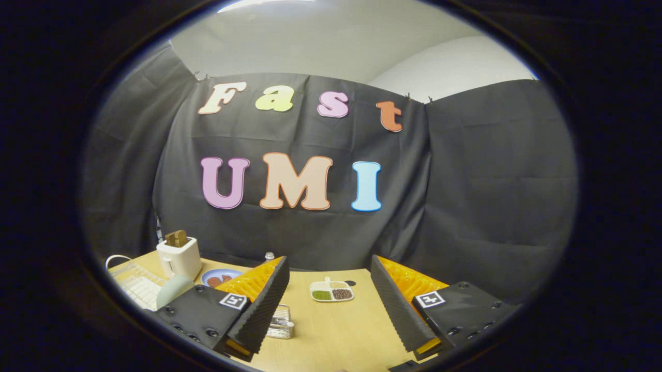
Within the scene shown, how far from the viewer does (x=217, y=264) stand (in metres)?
0.594

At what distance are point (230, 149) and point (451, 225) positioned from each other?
127.7 centimetres

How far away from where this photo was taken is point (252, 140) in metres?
0.785

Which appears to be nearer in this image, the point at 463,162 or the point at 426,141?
the point at 463,162

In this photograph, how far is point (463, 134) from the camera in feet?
2.426

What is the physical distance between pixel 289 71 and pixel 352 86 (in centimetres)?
151.9

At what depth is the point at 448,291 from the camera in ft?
0.209

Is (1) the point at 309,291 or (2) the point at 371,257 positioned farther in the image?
(2) the point at 371,257

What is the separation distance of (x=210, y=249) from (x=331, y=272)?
0.675m

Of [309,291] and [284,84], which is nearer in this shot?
[309,291]

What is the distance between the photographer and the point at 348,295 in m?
0.515

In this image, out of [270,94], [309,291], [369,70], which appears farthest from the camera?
[369,70]

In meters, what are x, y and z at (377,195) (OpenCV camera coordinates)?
(0.238, 0.018, 0.914)

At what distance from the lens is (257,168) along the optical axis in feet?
2.581

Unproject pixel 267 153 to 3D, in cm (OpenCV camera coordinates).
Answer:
(-34.3, -23.0, 80.2)

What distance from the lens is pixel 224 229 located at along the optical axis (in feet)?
2.388

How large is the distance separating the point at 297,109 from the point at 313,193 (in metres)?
0.565

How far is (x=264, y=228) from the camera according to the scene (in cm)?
77.9

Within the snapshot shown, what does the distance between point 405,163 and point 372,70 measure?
190.5cm

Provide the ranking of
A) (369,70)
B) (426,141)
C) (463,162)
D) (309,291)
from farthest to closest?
1. (369,70)
2. (426,141)
3. (463,162)
4. (309,291)

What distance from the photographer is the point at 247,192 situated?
0.769 m

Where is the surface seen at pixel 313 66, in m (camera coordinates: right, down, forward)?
(-0.284, -1.966, 1.654)

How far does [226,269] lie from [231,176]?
1.711ft
